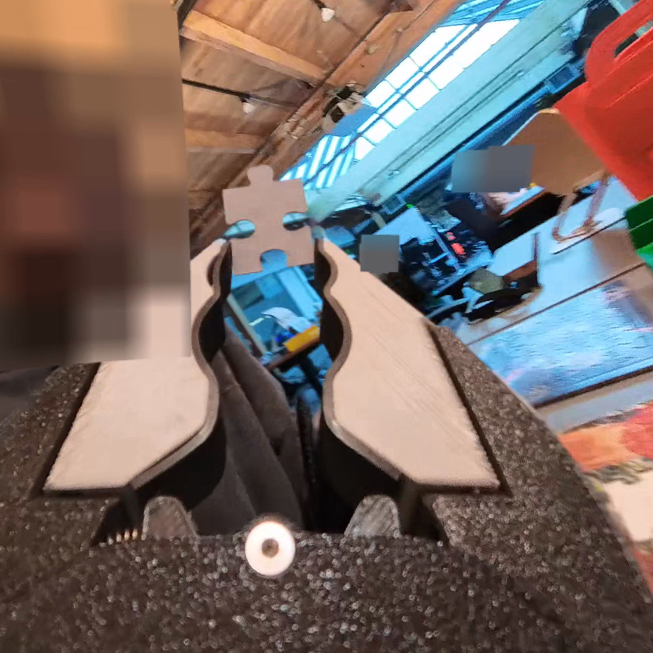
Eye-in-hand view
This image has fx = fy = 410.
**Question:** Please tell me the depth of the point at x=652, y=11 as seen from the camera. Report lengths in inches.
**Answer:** 22.5 inches.

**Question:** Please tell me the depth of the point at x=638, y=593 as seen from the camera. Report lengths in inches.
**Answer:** 2.4 inches.

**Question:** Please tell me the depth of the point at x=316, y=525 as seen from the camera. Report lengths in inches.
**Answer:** 17.8 inches.

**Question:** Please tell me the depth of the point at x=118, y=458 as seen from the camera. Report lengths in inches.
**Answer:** 2.5 inches.

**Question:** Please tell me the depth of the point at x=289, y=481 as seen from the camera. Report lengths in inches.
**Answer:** 18.5 inches.

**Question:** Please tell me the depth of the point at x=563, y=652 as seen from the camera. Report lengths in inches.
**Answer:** 2.0 inches.

